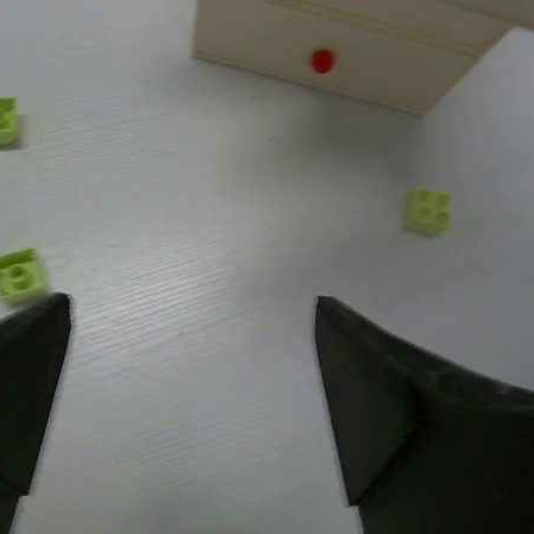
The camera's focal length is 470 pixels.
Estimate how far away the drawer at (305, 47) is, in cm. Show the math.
Physical span ≈ 22.3 cm
Edge pixels: (197, 16), (448, 89)
Apparent span = √((448 - 197)² + (89 - 16)²) = 261 px
Depth = focal length · physical span / apparent span = 470 · 22.3 / 261 = 40.2 cm
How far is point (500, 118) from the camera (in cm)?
44.8
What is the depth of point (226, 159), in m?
0.400
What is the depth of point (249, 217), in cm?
38.7
